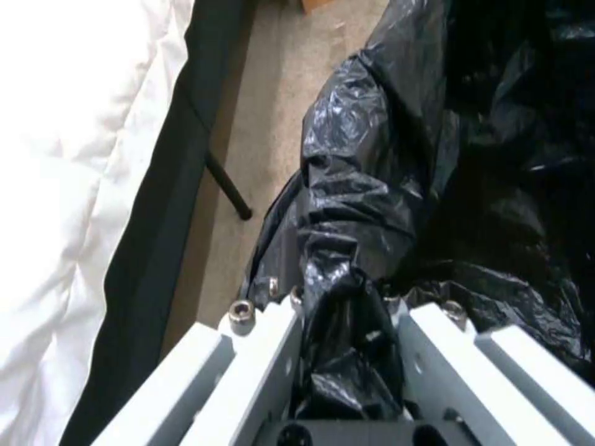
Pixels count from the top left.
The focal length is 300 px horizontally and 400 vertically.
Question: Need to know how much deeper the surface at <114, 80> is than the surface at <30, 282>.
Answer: From the camera, the surface at <114, 80> is more distant than the surface at <30, 282> by 94mm.

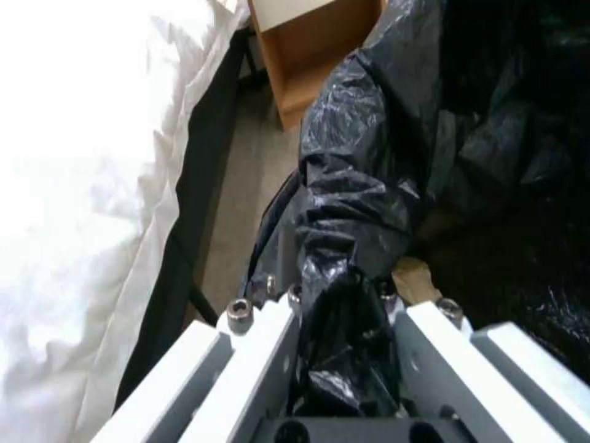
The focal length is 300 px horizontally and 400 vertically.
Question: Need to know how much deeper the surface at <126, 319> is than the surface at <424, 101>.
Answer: From the camera, the surface at <126, 319> is more distant than the surface at <424, 101> by 194mm.

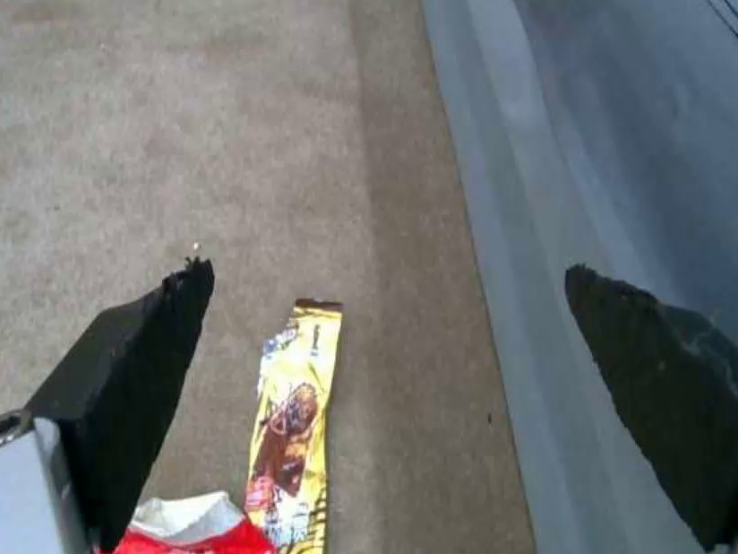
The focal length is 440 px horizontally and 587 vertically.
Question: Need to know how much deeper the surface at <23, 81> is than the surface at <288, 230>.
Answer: From the camera, the surface at <23, 81> is more distant than the surface at <288, 230> by 134mm.

